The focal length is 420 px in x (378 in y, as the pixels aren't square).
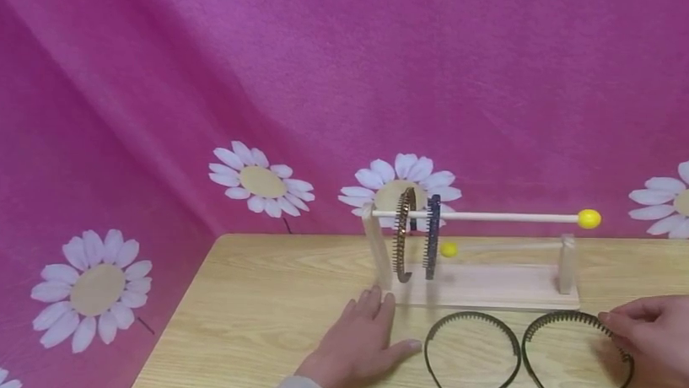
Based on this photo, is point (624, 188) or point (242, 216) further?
point (242, 216)

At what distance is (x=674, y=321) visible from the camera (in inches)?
14.89

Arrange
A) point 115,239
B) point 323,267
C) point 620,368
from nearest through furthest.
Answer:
point 620,368, point 115,239, point 323,267

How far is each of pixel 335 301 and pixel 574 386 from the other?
346 millimetres

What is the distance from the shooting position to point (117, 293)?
0.59m

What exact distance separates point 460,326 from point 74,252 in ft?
1.68

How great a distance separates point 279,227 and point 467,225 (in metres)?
0.34

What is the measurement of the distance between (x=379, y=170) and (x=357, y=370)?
11.82 inches

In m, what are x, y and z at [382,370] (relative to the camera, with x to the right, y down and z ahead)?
(0.048, 0.248, 0.516)

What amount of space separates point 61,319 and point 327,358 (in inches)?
13.08

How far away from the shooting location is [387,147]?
0.58m

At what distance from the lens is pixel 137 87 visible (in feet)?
1.89

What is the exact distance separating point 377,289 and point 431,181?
199 millimetres

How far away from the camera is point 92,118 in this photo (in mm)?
586

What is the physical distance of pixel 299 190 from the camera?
683 mm

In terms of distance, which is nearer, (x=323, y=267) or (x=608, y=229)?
(x=608, y=229)

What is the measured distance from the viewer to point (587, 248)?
2.011 feet

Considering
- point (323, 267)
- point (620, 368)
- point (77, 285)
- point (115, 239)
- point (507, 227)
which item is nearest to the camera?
point (620, 368)

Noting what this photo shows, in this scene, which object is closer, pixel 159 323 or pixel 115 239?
pixel 115 239

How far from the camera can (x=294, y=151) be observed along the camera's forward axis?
59.8 cm

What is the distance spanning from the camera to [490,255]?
0.64 metres

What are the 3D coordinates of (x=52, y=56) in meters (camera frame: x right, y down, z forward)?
(-0.358, -0.186, 0.538)

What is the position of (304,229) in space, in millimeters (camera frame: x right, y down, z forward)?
(-74, 73, 778)
